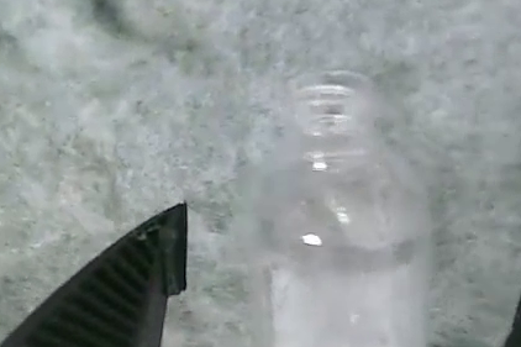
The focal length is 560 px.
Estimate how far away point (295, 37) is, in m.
0.129
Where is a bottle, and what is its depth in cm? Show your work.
Location: (338, 222)
Opposite edges: (251, 252), (427, 252)
Size in pixels = 427 - 251 = 176 px
Real size ≈ 4.9 cm
Distance = focal length × real size / size in pixels = 560 × 4.9 / 176 = 15.6 cm
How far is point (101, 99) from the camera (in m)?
0.141
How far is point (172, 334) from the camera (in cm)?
17.6
